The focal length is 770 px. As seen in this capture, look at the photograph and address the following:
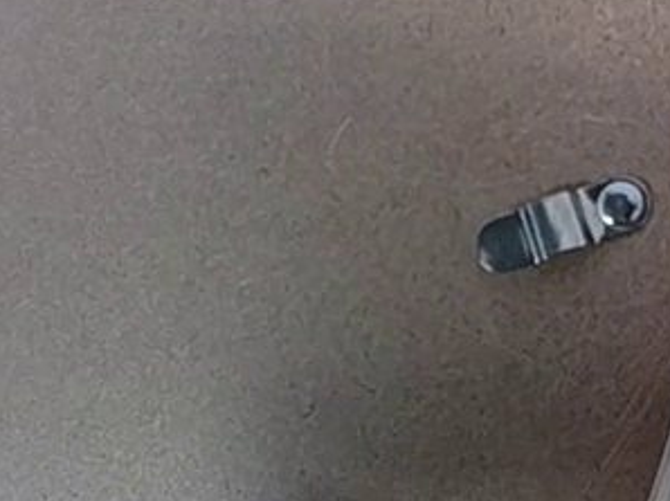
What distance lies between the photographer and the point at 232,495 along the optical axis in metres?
0.134

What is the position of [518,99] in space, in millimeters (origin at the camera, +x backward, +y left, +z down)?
(-110, -27, -22)

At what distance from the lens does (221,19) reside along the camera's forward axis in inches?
5.75

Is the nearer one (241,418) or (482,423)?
(482,423)

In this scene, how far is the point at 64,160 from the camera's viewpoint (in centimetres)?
16.9

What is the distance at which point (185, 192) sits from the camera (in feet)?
0.480

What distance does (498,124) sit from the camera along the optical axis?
0.111 meters

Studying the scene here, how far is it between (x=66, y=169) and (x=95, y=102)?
0.017 meters

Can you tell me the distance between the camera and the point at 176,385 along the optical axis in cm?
14.3

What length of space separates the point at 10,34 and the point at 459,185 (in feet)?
0.461

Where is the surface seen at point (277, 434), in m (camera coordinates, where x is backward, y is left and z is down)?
(-0.129, 0.010, 0.032)

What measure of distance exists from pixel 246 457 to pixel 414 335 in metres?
0.040

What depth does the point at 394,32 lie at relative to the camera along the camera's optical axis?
12.4 centimetres

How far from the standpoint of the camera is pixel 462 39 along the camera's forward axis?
4.58 inches

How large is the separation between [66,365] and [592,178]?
0.118 metres

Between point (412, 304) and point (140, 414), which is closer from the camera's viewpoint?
point (412, 304)

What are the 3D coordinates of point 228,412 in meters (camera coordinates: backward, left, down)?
(-0.136, 0.019, 0.029)

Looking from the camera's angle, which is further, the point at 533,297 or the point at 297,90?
the point at 297,90

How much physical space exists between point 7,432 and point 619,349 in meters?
0.144

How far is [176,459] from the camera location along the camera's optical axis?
0.466 ft

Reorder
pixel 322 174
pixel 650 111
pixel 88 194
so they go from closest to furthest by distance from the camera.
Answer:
pixel 650 111 < pixel 322 174 < pixel 88 194

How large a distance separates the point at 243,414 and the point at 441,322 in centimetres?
4.2

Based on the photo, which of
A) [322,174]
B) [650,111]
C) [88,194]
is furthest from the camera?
[88,194]
